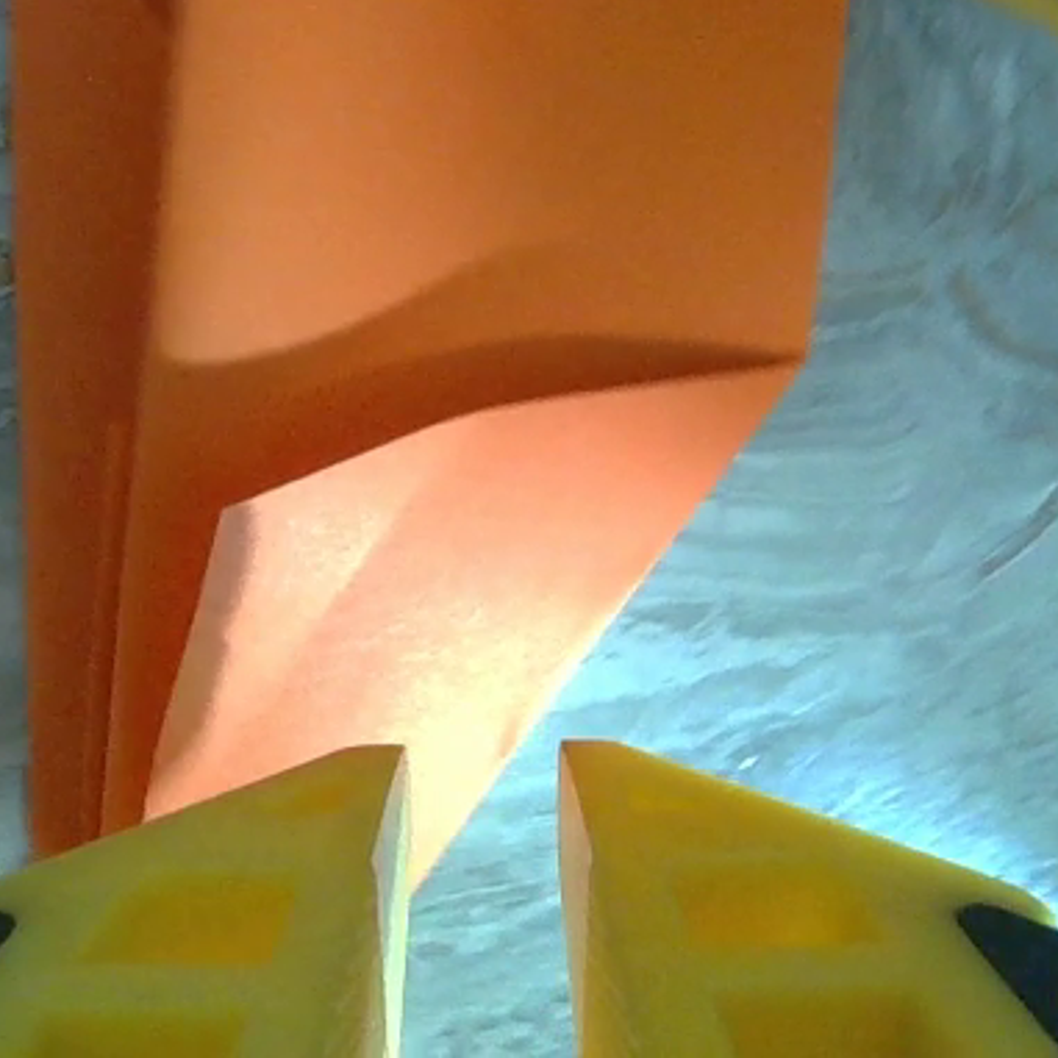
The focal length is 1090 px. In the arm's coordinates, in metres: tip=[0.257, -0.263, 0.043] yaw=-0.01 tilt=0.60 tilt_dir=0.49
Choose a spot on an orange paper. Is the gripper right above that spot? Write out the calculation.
Orange paper: at (423, 101)
Where the gripper would land: (346, 684)
Gap right in the image ~ 0.007 m
Gap up in the image ~ 0.061 m
Image right, in the arm's axes = (cos(yaw), sin(yaw)) = (cos(-0.01), sin(-0.01)) = (1.000, -0.010)
Image up, in the arm's axes = (-sin(yaw), cos(yaw)) = (0.010, 1.000)
Move = gap right * image right + gap up * image up = 0.007 * (1.000, -0.010) + 0.061 * (0.010, 1.000) = (0.008, 0.061) m
Target = tip + move = (0.257, -0.263) + (0.008, 0.061) = (0.265, -0.202) m
Distance to move = sqrt(0.008**2 + 0.061**2) = 0.062 m
Lined up (within 0.02 m)? 0.062 >= 0.02, so no
